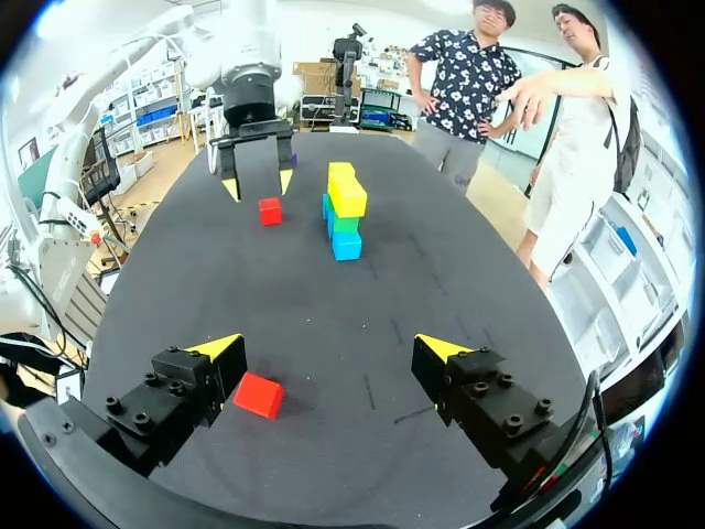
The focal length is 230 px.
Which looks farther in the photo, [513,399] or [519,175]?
[519,175]

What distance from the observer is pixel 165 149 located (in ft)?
8.929

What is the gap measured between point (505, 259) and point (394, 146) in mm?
514

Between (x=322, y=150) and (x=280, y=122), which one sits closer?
(x=280, y=122)

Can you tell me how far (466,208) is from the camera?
434 millimetres

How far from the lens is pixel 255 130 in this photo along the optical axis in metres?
0.283

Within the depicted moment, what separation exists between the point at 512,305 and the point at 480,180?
2.916 metres

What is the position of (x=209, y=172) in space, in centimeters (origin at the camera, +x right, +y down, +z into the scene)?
(-30.4, -20.1, 46.8)

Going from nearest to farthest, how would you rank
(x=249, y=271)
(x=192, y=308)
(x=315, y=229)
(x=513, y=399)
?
(x=513, y=399), (x=192, y=308), (x=249, y=271), (x=315, y=229)

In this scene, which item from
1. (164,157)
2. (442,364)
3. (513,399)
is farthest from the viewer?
(164,157)

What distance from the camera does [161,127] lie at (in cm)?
279.0

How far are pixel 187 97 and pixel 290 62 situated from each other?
1.792 metres

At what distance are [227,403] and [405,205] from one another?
1.336ft

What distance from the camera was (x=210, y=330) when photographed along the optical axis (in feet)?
0.696

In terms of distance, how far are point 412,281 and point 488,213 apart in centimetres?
216.7

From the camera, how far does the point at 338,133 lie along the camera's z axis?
2.351 ft

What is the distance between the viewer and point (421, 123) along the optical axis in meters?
0.857

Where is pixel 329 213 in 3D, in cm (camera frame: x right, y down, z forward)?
(-1.1, -6.0, 31.7)

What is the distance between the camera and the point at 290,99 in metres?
3.191

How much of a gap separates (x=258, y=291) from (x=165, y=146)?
4.343m

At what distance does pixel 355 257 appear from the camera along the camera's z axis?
0.299 m

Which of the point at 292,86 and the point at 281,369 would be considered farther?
the point at 292,86

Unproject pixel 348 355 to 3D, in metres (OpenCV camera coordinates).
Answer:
(0.010, 0.095, 0.210)
